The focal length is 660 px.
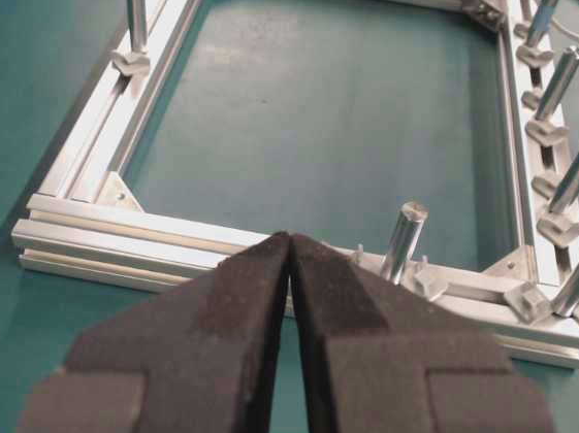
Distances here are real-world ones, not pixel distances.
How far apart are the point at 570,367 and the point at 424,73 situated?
251mm

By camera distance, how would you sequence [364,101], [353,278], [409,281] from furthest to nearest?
[364,101] → [409,281] → [353,278]

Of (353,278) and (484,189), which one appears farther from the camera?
(484,189)

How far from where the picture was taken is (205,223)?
0.384 m

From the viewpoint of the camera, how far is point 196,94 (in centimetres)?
46.2

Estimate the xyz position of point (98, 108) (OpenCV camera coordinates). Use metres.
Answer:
(-0.117, -0.066, 0.400)

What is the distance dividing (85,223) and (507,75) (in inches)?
12.85

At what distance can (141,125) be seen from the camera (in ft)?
1.401

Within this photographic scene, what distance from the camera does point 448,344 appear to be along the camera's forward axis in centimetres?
8.0

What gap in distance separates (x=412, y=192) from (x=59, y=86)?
25.2cm

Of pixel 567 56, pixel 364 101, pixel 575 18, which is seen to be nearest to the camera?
pixel 567 56

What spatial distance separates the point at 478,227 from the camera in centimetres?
40.4

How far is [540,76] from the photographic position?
477 millimetres

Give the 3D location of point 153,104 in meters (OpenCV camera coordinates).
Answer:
(-0.093, -0.076, 0.445)

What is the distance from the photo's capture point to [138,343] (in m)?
0.080

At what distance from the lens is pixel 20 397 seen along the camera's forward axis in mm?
301

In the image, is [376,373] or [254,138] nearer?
[376,373]

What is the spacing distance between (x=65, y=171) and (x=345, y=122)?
0.193 m

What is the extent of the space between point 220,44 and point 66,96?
126mm

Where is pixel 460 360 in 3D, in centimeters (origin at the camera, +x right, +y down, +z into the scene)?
(2.0, 1.7, 7.8)

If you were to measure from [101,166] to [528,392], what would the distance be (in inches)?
13.11

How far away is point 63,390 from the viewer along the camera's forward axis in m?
0.073

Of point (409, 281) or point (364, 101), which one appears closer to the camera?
point (409, 281)
